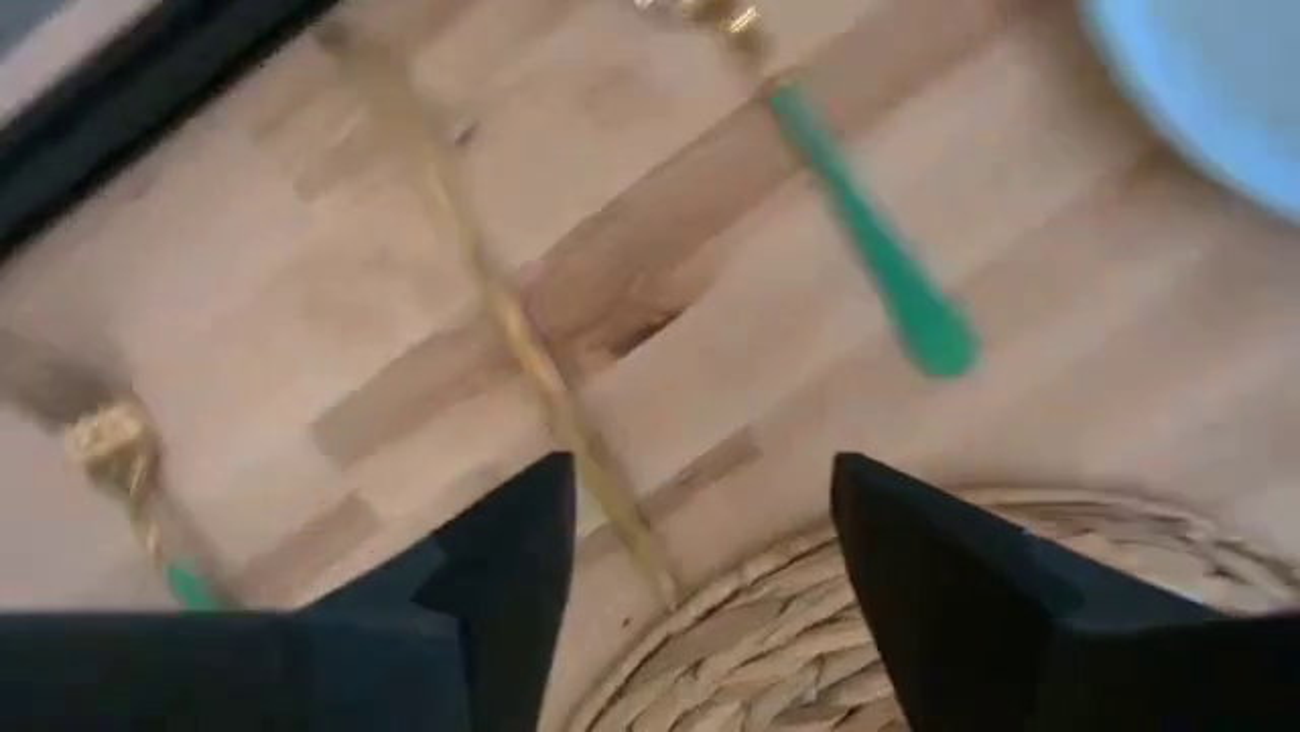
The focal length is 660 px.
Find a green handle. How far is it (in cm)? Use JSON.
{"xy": [931, 326], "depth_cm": 22.5}
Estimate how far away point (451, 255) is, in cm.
21.5
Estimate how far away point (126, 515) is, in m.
0.226
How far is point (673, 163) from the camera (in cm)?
21.2
